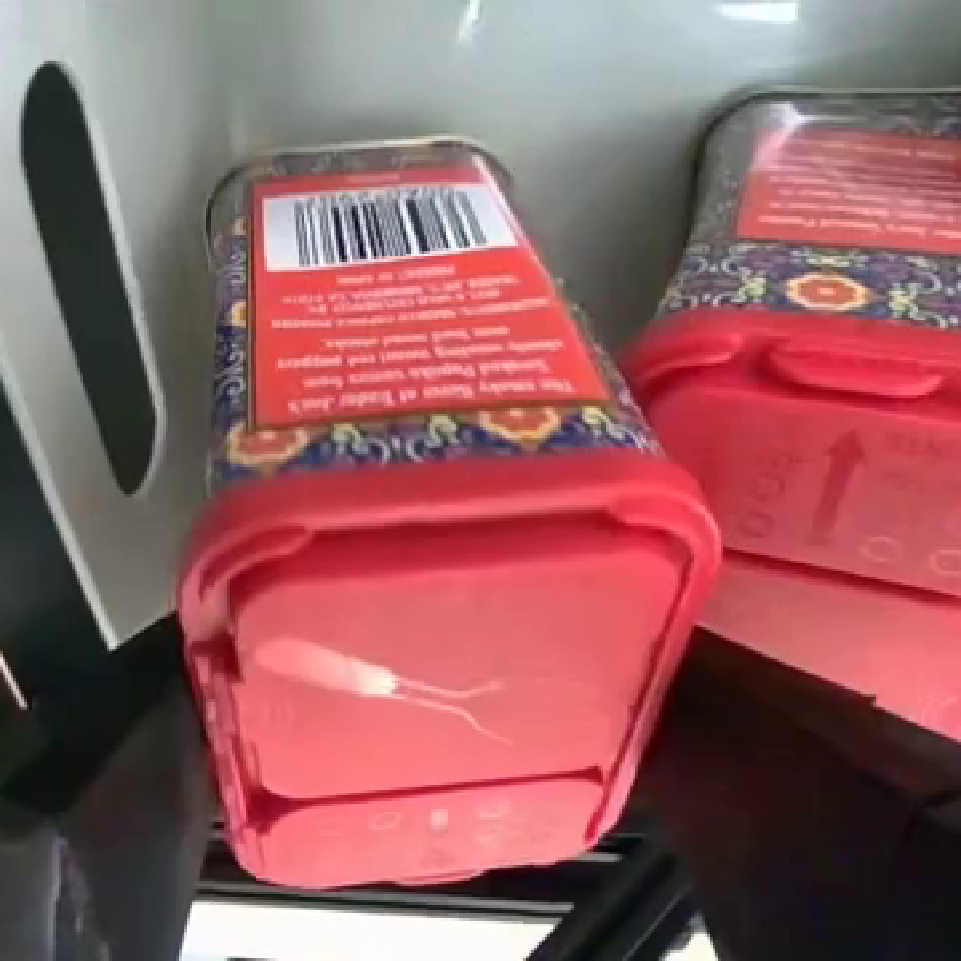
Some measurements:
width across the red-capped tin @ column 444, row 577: 1.7 inches
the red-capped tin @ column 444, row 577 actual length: 3.7 inches
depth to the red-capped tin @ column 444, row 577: 2.9 inches
